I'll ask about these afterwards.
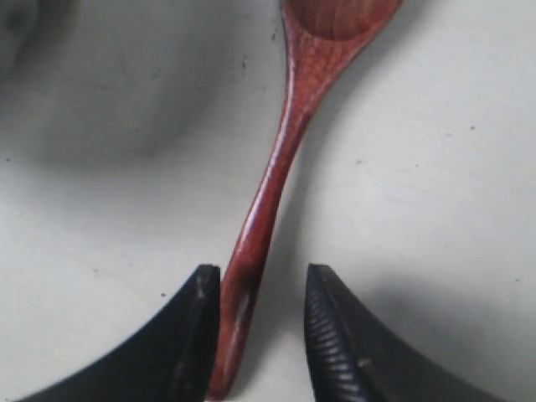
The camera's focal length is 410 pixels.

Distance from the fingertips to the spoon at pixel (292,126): 5 cm.
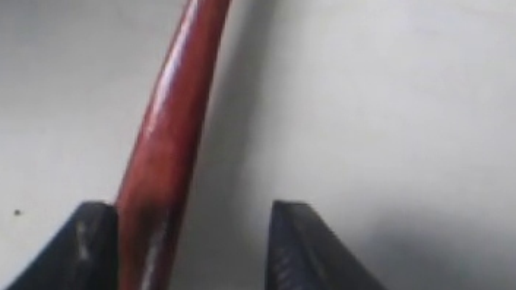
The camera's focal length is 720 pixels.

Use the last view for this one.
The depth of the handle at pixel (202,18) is 13 cm.
